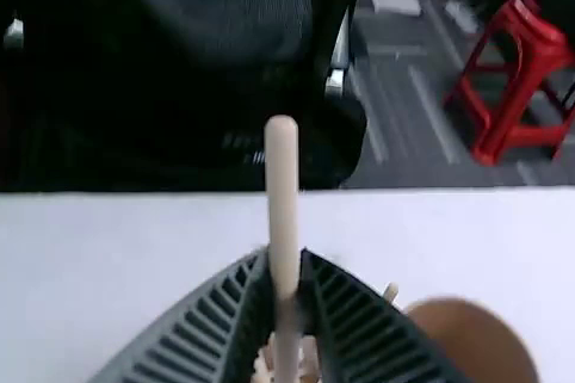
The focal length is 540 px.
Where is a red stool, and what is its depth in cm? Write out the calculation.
Location: (544, 53)
Opposite edges: (481, 163), (556, 29)
Size in the image = sqrt((556 - 481)^2 + (163 - 29)^2) = 154 px
Real size: about 48.5 cm
Depth = focal length * real size / size in the image = 540 * 48.5 / 154 = 170.1 cm
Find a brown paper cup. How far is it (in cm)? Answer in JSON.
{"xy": [473, 337], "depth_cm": 27.7}
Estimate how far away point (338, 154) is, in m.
1.018
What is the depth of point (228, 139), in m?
0.910
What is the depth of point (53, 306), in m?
0.427
